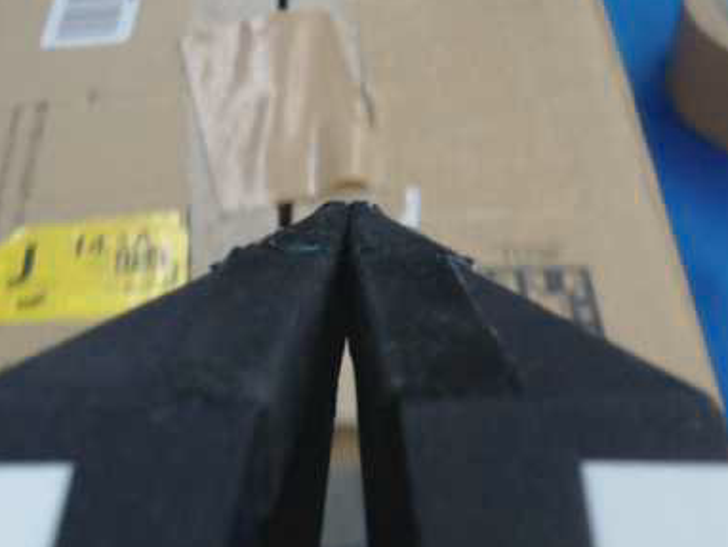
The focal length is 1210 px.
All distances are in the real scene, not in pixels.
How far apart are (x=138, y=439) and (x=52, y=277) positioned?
0.833 ft

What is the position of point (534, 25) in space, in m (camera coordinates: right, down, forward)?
(0.054, -0.079, 0.385)

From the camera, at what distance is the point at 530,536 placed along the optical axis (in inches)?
2.60

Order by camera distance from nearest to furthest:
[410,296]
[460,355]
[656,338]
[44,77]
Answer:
[460,355] → [410,296] → [656,338] → [44,77]

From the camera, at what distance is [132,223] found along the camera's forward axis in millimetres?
326

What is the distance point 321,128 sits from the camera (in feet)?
1.144

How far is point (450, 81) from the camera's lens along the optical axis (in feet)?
1.205

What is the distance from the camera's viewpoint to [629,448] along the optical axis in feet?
0.236

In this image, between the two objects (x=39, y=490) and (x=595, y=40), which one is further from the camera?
(x=595, y=40)

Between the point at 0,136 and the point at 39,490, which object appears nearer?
the point at 39,490

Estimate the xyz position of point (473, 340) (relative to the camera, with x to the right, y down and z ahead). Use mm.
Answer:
(8, 5, 93)

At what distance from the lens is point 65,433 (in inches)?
2.83

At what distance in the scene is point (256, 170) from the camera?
33.6cm

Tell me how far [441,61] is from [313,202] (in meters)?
0.074

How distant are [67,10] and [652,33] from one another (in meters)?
0.275

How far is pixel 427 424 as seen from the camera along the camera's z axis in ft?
0.244

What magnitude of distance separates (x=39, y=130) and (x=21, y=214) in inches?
1.40

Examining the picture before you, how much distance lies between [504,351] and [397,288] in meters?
0.025

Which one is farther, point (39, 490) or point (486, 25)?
point (486, 25)

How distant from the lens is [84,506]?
6.7 cm

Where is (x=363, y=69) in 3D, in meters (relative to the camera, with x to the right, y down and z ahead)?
(0.000, -0.062, 0.369)

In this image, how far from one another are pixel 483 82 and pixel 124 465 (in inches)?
12.16

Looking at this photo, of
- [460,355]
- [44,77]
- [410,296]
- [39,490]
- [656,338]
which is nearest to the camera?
[39,490]
